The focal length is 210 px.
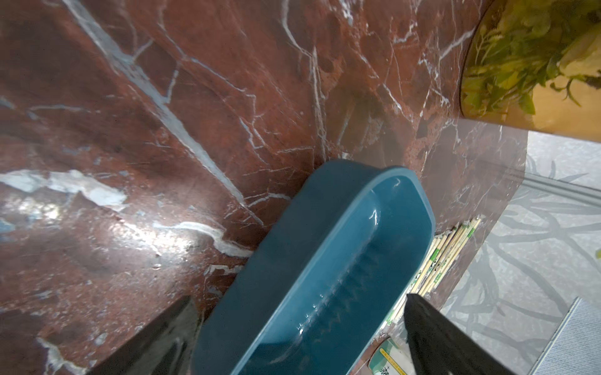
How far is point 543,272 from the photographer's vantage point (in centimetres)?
61.5

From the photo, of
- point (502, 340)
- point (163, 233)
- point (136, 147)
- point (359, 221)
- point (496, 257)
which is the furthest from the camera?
point (496, 257)

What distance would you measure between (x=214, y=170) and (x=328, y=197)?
0.08 meters

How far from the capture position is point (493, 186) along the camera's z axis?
0.52 meters

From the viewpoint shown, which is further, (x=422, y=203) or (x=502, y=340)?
(x=502, y=340)

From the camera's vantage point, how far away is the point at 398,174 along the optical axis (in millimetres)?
143

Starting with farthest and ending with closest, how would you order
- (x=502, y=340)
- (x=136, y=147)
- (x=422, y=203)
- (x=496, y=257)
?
(x=496, y=257)
(x=502, y=340)
(x=422, y=203)
(x=136, y=147)

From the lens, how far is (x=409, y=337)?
0.296 ft

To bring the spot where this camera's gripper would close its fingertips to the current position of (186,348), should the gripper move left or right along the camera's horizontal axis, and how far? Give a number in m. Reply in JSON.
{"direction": "left", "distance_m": 0.047}

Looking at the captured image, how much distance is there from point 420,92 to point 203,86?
0.735 feet

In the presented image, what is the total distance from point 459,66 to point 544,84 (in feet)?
0.26

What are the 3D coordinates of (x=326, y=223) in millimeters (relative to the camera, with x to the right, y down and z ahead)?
(17, 22, 133)

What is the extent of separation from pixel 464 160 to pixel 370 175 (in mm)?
334

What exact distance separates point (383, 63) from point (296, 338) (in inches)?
11.69

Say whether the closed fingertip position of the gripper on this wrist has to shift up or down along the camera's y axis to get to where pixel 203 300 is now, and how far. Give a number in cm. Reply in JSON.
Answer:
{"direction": "down", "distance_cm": 3.7}

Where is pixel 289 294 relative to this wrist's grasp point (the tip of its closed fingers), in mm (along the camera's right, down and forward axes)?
(-6, 8, 28)

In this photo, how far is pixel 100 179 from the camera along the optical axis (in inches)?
4.37

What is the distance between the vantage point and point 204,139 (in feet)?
0.43

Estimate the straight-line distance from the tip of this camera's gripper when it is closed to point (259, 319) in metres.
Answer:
0.05

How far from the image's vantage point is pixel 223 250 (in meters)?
0.17

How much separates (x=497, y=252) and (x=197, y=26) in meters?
0.96

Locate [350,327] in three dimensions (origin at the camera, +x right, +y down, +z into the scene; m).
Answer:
(0.058, 0.151, 0.240)

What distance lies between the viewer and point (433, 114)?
0.26 m

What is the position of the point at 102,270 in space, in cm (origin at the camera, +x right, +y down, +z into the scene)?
(-11.8, 4.7, 12.6)

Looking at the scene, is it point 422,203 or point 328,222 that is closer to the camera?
point 328,222

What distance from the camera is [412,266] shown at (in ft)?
0.74

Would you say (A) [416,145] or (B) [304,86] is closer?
(B) [304,86]
